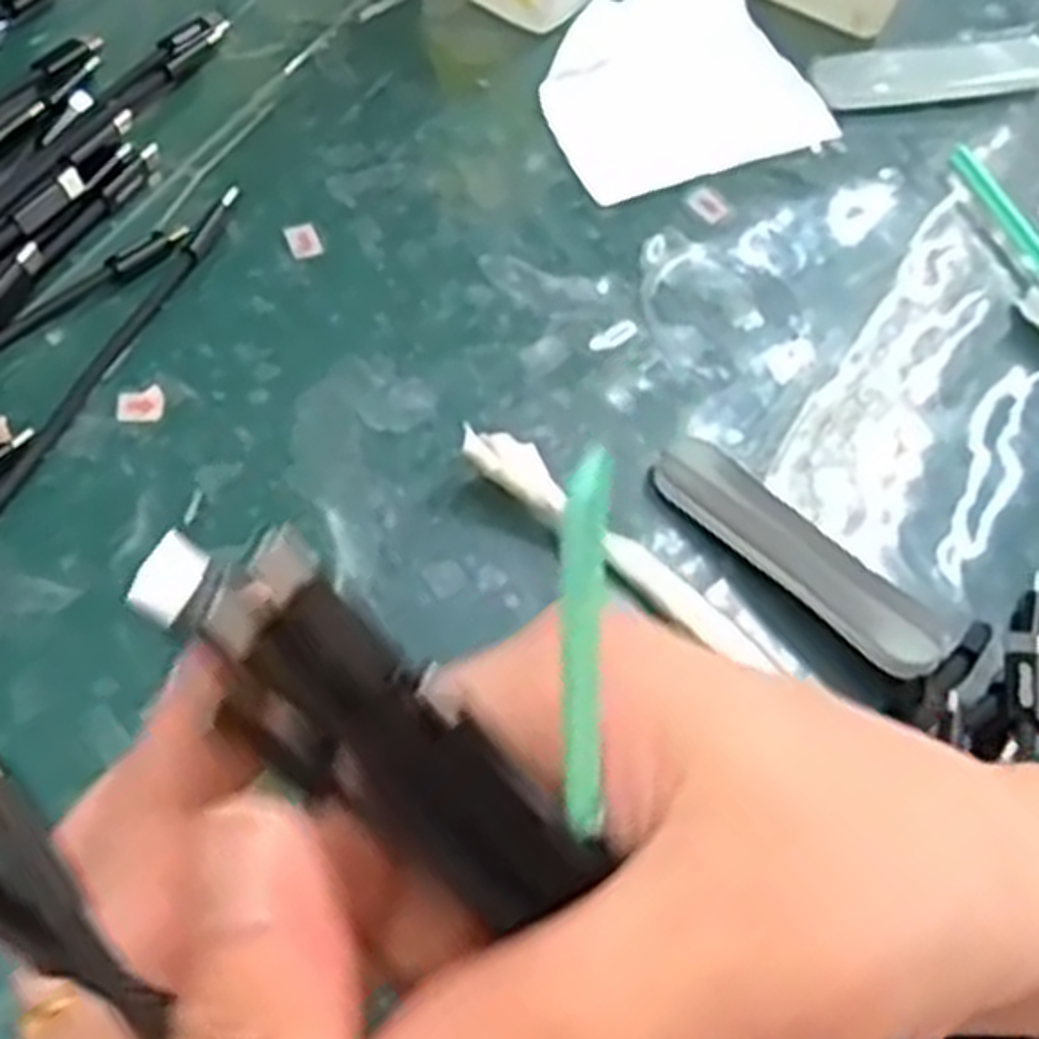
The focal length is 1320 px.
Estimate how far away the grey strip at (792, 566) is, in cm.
34.3
